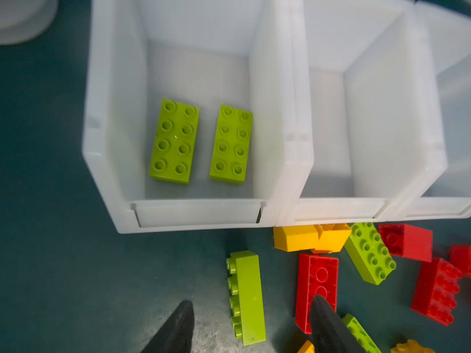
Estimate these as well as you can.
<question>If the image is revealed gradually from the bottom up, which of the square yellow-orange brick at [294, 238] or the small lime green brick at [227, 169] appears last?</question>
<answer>the small lime green brick</answer>
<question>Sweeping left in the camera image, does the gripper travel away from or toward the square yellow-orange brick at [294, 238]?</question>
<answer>away from</answer>
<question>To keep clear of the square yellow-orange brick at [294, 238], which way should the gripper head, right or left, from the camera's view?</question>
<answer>left</answer>
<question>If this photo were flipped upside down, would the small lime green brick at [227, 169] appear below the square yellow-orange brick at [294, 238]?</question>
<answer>yes</answer>
